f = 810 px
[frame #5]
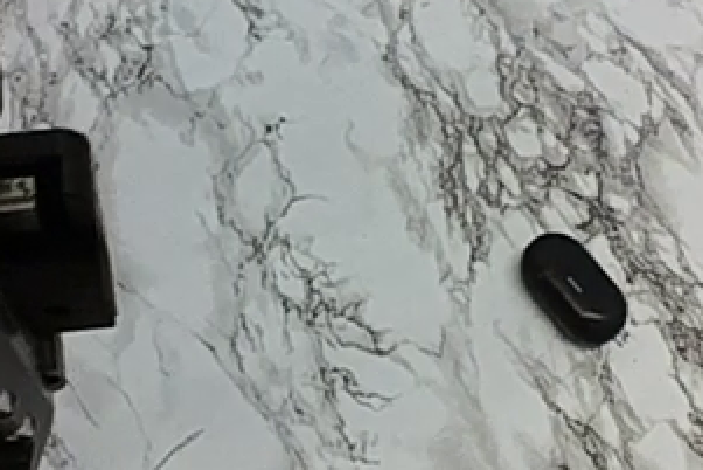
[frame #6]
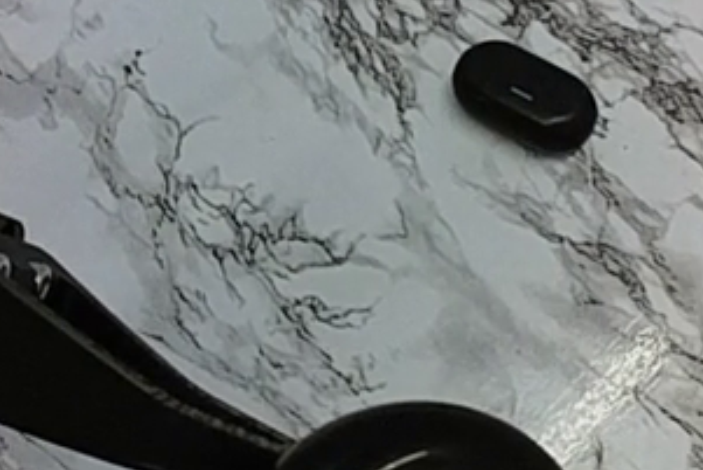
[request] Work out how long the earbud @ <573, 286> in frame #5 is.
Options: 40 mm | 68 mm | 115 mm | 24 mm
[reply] 68 mm
